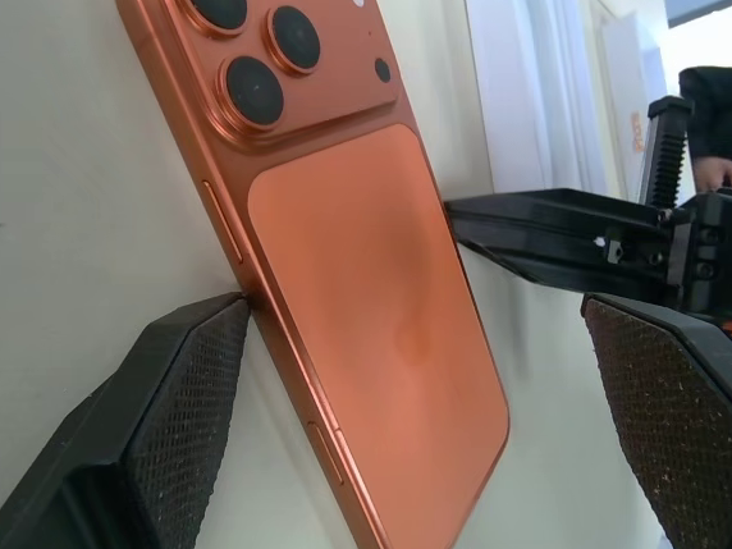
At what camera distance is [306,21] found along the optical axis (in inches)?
4.10

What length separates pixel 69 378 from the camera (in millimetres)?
79

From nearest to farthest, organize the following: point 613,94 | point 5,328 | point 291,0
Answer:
point 5,328 → point 291,0 → point 613,94

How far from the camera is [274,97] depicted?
0.096m

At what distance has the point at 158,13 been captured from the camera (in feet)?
0.271

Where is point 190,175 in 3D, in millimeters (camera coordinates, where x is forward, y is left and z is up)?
(93, 32, 18)

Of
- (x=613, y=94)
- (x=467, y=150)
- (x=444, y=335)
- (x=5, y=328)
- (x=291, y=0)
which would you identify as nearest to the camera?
(x=5, y=328)

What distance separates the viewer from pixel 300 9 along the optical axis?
10.4 centimetres

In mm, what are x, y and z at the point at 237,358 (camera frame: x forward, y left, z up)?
(87, 22, -15)

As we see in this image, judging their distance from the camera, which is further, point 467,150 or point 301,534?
point 467,150

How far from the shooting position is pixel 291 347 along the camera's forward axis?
0.320ft

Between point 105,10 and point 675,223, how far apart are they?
17.2cm

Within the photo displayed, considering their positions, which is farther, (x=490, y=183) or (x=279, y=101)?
(x=490, y=183)

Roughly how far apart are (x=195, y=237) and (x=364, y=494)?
0.207 ft

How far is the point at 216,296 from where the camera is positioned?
0.298 feet

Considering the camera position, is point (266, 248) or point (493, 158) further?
point (493, 158)

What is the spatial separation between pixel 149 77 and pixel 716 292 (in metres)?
0.169

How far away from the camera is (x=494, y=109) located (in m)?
0.194

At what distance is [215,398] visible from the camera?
80 millimetres

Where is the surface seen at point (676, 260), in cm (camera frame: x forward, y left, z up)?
(16.3, -10.2, 0.5)

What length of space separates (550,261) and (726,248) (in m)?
0.055

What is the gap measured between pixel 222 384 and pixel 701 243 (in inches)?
6.05

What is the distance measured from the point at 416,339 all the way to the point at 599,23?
341 millimetres
